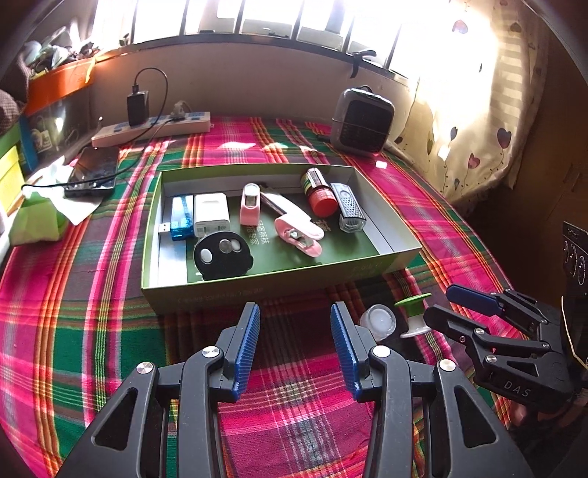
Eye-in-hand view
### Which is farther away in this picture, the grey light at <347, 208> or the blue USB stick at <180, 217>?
the grey light

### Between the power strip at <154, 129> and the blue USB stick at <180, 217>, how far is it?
283 mm

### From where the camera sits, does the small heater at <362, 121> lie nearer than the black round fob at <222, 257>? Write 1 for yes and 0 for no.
0

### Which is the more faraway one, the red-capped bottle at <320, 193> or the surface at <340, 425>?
the red-capped bottle at <320, 193>

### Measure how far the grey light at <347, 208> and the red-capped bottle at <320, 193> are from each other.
33 mm

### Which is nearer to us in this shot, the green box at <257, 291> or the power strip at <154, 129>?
the green box

